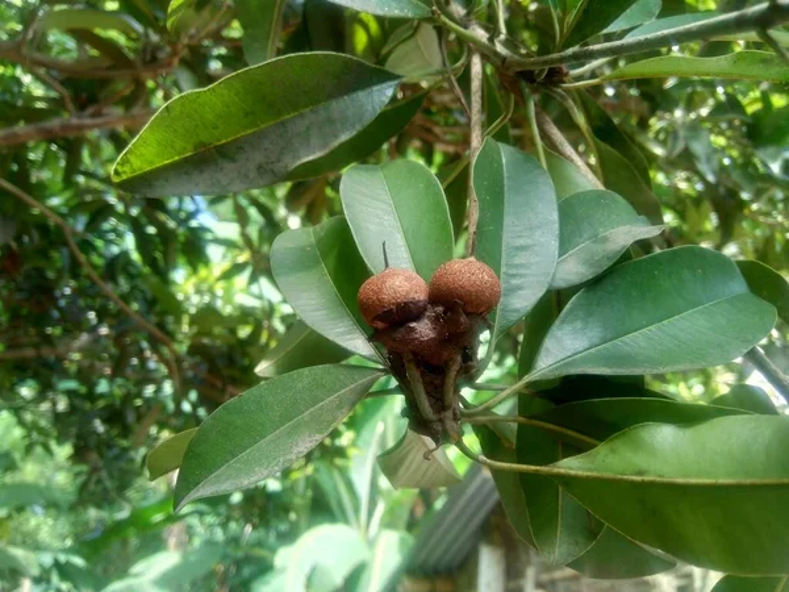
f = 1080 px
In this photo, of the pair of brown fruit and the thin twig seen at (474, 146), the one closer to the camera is the pair of brown fruit.
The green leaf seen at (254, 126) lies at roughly 17.8 inches from the camera.
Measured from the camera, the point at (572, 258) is 17.4 inches away.
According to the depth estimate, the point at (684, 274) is 17.2 inches from the camera.
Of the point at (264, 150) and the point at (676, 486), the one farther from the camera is the point at (264, 150).
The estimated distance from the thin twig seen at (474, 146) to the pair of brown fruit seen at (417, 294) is 4.4 inches.
